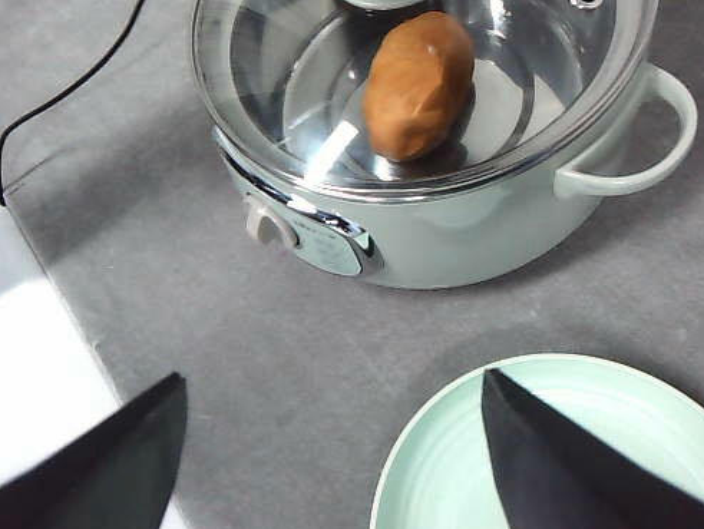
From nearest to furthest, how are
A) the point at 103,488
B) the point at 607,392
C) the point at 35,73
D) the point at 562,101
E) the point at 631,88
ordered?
the point at 103,488 < the point at 631,88 < the point at 607,392 < the point at 562,101 < the point at 35,73

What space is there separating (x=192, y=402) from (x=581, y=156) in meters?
0.279

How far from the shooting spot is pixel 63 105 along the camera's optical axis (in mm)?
543

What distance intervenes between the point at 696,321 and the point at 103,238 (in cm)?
40.0

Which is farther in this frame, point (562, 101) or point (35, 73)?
point (35, 73)

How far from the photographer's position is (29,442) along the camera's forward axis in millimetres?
434

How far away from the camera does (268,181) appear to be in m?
0.327

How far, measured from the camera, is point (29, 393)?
0.448 m

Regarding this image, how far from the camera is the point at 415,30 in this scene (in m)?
0.371

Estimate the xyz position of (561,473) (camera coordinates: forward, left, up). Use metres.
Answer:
(0.092, -0.029, -0.029)

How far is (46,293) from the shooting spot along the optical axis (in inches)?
18.73

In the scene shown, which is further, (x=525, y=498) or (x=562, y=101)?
(x=562, y=101)

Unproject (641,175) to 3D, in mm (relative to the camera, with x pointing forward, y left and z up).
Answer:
(288, -127, 39)

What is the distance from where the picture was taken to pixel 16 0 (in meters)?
0.606

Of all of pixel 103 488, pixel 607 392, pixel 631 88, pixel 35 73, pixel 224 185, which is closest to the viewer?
pixel 103 488

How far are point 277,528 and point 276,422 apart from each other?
0.060m

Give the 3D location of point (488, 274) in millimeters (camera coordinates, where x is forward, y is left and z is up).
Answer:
(376, -78, -6)

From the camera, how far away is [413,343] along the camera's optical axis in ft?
1.337

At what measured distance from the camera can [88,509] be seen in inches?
3.28

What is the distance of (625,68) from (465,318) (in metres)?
0.174

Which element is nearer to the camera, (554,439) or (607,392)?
(554,439)

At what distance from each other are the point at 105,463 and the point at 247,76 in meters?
0.326
